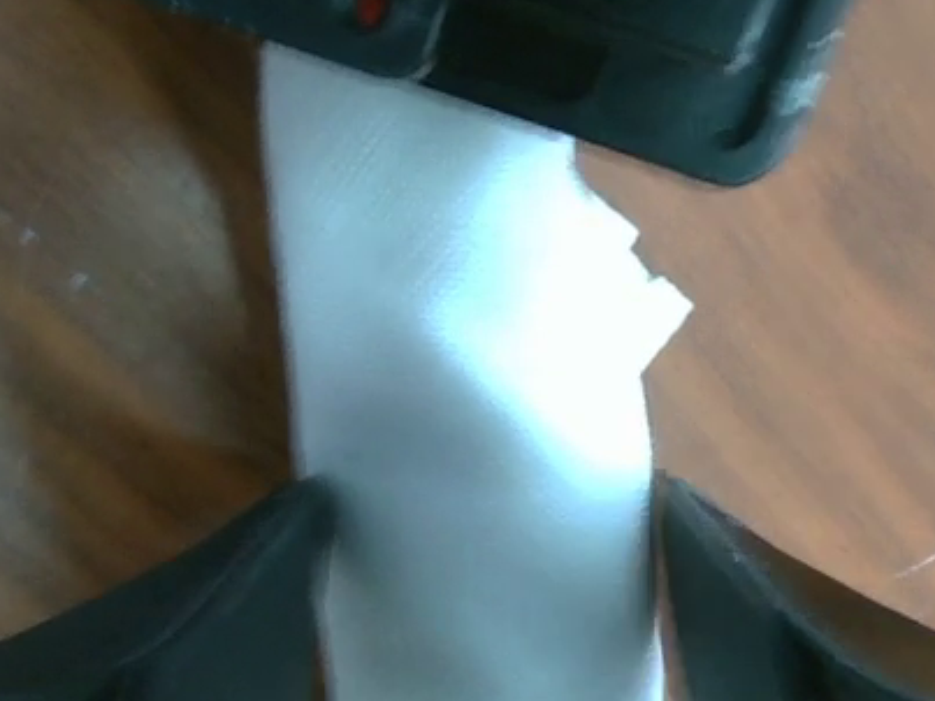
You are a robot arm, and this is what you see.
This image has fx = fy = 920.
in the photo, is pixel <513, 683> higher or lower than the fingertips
lower
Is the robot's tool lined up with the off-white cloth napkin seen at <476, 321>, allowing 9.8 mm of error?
no
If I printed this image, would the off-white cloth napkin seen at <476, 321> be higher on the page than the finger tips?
yes
